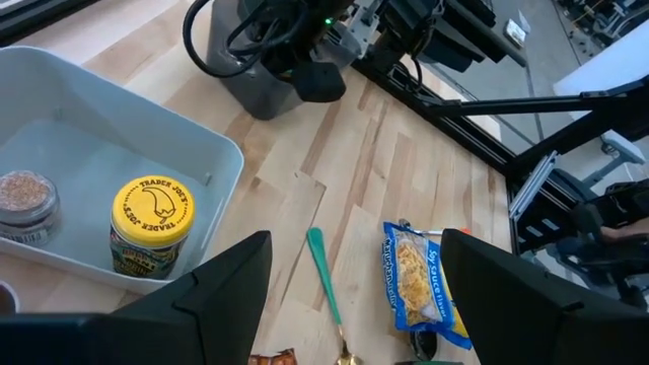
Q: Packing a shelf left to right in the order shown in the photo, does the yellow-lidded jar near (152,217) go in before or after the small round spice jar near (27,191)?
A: after
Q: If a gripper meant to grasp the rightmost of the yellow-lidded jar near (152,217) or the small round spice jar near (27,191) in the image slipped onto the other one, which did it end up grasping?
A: the small round spice jar
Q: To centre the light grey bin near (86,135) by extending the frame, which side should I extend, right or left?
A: left
